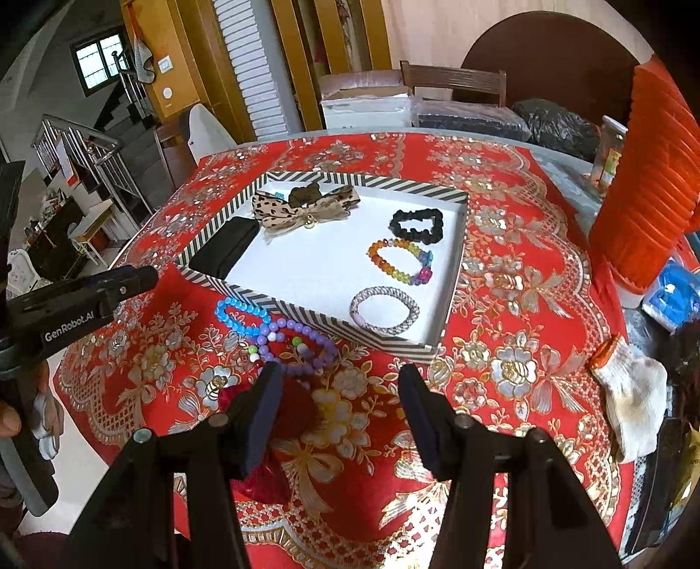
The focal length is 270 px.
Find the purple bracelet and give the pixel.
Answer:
(298, 345)

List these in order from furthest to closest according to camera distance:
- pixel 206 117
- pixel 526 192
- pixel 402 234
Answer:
pixel 206 117 > pixel 526 192 > pixel 402 234

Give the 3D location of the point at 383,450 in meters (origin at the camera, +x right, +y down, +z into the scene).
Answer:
(0.035, 0.116, 0.181)

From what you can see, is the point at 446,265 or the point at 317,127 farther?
the point at 317,127

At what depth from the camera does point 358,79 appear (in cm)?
78.4

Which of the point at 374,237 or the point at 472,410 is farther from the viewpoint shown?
the point at 374,237

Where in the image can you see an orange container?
(652, 175)

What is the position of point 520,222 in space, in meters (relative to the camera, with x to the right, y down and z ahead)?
(0.258, -0.109, 0.303)

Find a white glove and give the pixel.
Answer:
(630, 394)

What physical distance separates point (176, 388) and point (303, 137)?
651mm

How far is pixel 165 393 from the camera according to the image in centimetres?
23.8

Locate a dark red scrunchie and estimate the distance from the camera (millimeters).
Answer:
[291,409], 188 millimeters

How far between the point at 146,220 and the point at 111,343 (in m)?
2.324

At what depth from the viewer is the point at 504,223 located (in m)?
0.305

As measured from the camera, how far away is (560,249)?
0.853 ft

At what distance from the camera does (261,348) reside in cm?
24.2

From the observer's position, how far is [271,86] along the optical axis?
2.960 ft

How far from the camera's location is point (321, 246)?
1.068 feet

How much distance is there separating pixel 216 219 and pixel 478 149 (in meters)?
0.531

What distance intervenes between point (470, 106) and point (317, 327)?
82.7cm

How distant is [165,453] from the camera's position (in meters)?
0.060
